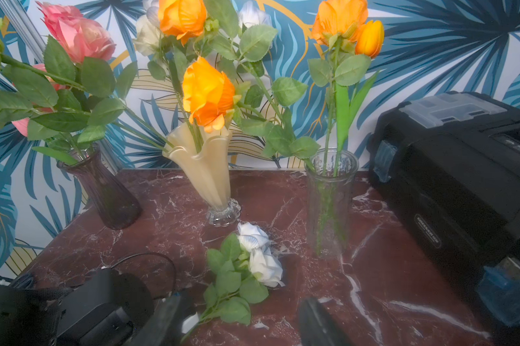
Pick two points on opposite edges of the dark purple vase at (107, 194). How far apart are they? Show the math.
Real size ~ 20.8 cm
Edges: (80, 160), (131, 224)
Apparent size = sqrt((131 - 80)**2 + (224 - 160)**2) = 82 px
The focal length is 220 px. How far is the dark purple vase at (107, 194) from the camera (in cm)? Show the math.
Depth = focal length * real size / apparent size = 220 * 20.8 / 82 = 55.8 cm
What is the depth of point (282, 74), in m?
0.547
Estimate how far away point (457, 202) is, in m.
0.312
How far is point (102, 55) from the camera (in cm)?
34.2
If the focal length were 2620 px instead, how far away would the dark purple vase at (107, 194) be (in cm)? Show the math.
Depth = focal length * real size / apparent size = 2620 * 20.8 / 82 = 664.6 cm
